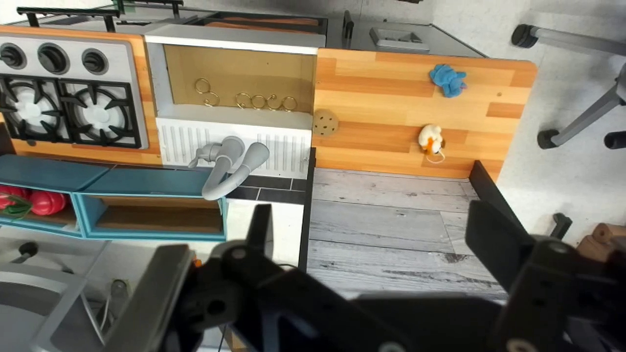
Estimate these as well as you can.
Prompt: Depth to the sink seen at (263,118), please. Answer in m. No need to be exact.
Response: 0.80 metres

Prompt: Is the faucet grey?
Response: Yes, the faucet is grey.

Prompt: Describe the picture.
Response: A robot gripper hovers over a play kitchen with a stove, a sink holding gold-coloured rings, a grey faucet, and a wooden counter with a blue object and a small white one on it.

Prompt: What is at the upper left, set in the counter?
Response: It is a toy-like stove with two burners and a row of knobs.

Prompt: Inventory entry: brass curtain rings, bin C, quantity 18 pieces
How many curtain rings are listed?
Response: 18 pieces

